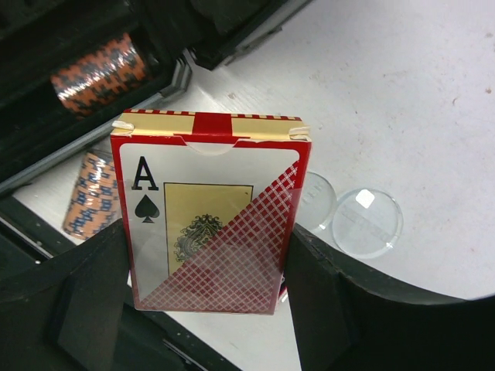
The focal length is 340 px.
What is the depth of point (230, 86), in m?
0.287
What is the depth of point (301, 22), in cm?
27.9
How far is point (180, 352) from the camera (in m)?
0.330
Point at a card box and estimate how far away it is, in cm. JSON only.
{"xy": [212, 166], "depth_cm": 11.2}
